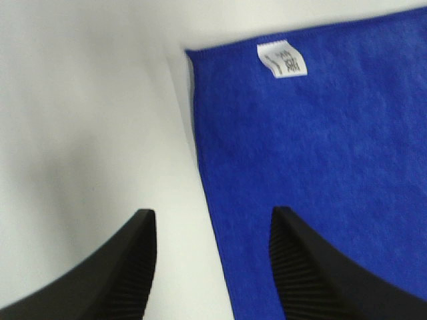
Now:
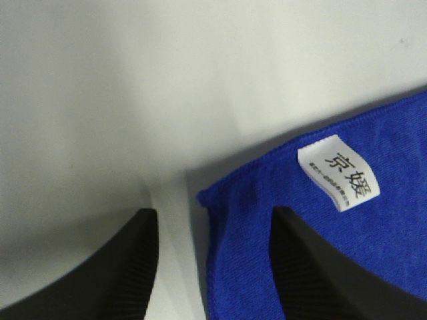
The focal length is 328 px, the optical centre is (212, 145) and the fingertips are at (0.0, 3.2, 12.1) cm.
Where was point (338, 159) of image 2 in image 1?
[283, 52]
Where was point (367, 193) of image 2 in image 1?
[297, 70]
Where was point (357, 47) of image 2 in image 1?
out of view
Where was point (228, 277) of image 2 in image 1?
[211, 125]
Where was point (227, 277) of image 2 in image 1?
[210, 125]
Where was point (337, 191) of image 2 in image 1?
[276, 67]
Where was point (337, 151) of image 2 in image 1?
[285, 49]
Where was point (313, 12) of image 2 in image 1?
out of view
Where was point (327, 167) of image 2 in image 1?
[275, 56]
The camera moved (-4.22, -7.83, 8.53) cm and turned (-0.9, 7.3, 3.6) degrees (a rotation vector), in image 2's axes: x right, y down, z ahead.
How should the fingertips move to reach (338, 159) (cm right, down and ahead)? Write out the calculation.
In image 1: (283, 52)
Lens distortion: small
Without the rotation = (283, 52) rotated by (0.9, -7.3, -3.6) degrees = (234, 45)
Parallax in y = 45 - 159 = -114 px
Pixels from centre = 45 - 145 = -100 px
Depth = (focal length * move down - pixels from centre * move ahead) / parallax = (328 * (-7.83) - (-100) * 8.53) / (-114) = (-2568.24 - (-853)) / (-114) = -1715.24 / (-114) = 15.0 cm
Right of the camera = (x - centre x) * depth / focal length = (338 - 212) * 15.0 / 328 = 5.8 cm
Down from the camera = (y - centre y) * depth / focal length = (159 - 145) * 15.0 / 328 = 0.6 cm
Offset = (right, down, depth) - fingertips = (5.8, 0.6, 15.0) - (0.0, 3.2, 12.1) = (5.8, -2.6, 2.9) cm
Is that point where the fingertips would close? no
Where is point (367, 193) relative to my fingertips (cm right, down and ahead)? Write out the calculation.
In image 1: (297, 70)
Lens distortion: small
Without the rotation = (297, 70) rotated by (0.9, -7.3, -3.6) degrees = (249, 63)
Parallax in y = 63 - 193 = -130 px
Pixels from centre = 63 - 145 = -82 px
Depth = (focal length * move down - pixels from centre * move ahead) / parallax = (328 * (-7.83) - (-82) * 8.53) / (-130) = (-2568.24 - (-699.46)) / (-130) = -1868.78 / (-130) = 14.4 cm
Right of the camera = (x - centre x) * depth / focal length = (367 - 212) * 14.4 / 328 = 6.8 cm
Down from the camera = (y - centre y) * depth / focal length = (193 - 145) * 14.4 / 328 = 2.1 cm
Offset = (right, down, depth) - fingertips = (6.8, 2.1, 14.4) - (0.0, 3.2, 12.1) = (6.8, -1.1, 2.3) cm
Is that point where the fingertips would close? no
